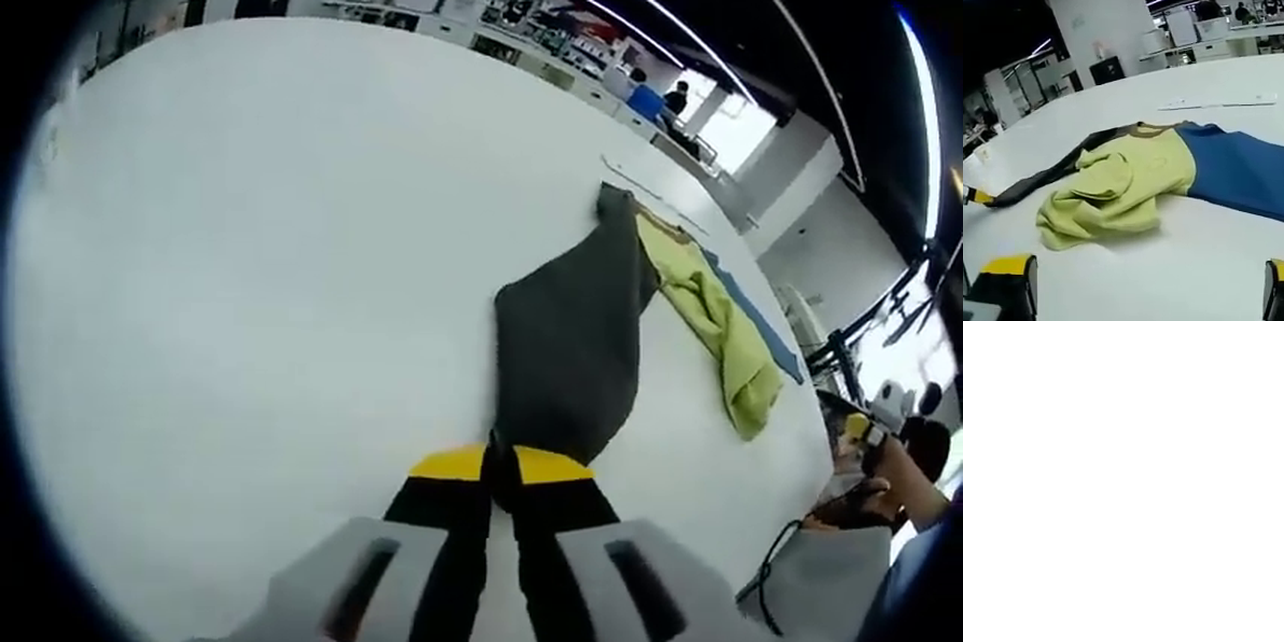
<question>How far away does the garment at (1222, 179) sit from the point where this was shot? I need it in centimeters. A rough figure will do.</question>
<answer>25</answer>
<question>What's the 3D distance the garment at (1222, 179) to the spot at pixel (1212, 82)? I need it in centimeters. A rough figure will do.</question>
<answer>45</answer>
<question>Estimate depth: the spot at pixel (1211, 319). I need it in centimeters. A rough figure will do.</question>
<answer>13</answer>
